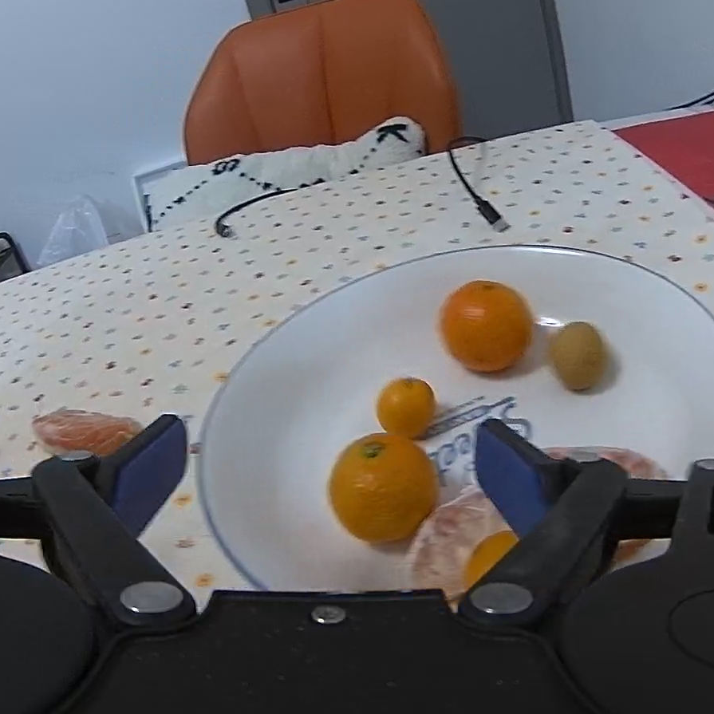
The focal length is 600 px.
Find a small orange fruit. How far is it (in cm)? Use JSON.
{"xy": [406, 404], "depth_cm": 23.0}
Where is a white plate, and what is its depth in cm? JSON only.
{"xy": [672, 400], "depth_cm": 19.6}
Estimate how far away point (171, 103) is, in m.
1.674
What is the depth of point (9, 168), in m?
1.722
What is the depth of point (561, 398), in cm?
23.2
